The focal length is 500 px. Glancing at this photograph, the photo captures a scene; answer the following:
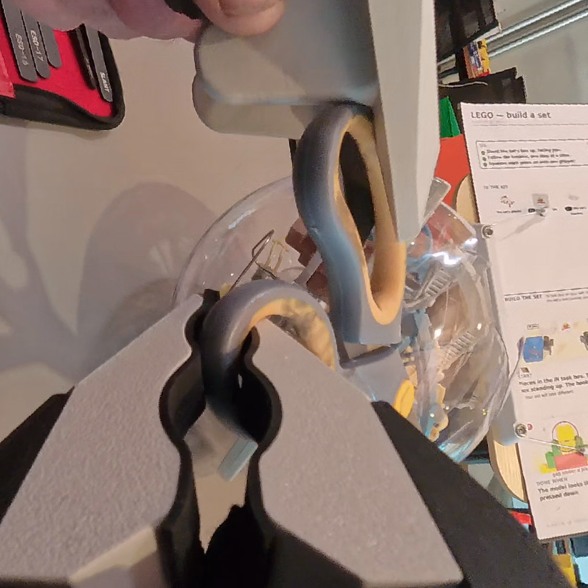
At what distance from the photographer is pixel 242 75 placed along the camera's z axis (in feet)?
0.45

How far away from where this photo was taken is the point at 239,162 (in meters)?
0.48

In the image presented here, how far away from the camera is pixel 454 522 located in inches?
2.85

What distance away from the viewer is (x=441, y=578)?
0.06 meters

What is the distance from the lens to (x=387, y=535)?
2.71 inches

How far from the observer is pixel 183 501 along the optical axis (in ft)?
0.23

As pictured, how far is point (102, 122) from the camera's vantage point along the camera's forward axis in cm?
30.2

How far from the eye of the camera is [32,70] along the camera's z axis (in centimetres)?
26.7
